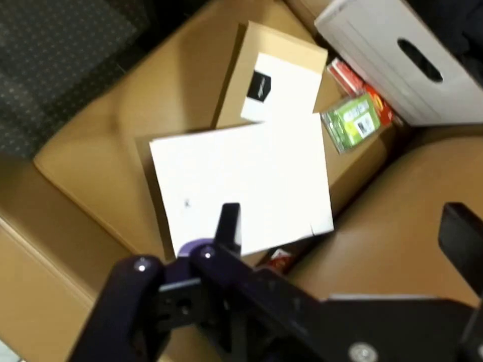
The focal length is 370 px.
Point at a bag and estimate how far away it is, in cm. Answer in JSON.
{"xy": [246, 185], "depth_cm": 68.3}
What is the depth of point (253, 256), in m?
0.707
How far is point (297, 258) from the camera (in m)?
0.726
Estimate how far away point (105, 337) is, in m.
0.081
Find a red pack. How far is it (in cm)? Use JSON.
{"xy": [345, 75], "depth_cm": 76.1}
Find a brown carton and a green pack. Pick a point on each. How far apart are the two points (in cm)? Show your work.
Brown carton: at (272, 46), depth ≈ 68.8 cm
Green pack: at (352, 120), depth ≈ 74.2 cm
Offset in the image plane ≈ 20.8 cm
Depth offset = 74.2 − 68.8 = 5.4 cm
Straight-line distance = √(offset in the image plane² + depth offset²) = √(20.8² + 5.4²) = 21.5 cm
